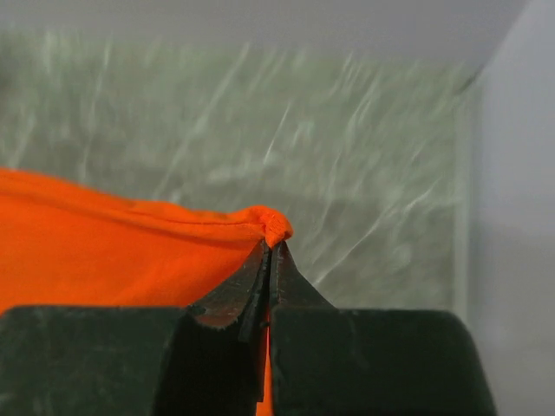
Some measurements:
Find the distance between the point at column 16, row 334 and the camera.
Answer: Looks like 3 cm.
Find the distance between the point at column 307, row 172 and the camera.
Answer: Looks like 50 cm.
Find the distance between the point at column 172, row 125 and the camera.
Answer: Looks like 55 cm.
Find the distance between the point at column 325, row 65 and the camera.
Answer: Looks like 55 cm.
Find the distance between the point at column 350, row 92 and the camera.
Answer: Looks like 55 cm.
